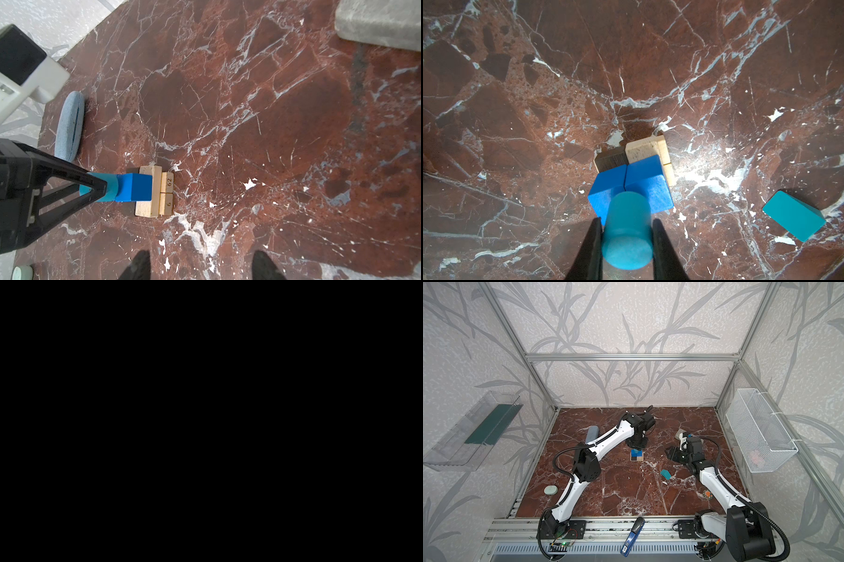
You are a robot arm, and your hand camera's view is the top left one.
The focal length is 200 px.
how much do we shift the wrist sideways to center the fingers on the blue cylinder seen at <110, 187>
Just about 9.6 centimetres left.

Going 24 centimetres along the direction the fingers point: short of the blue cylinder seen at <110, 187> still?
No.

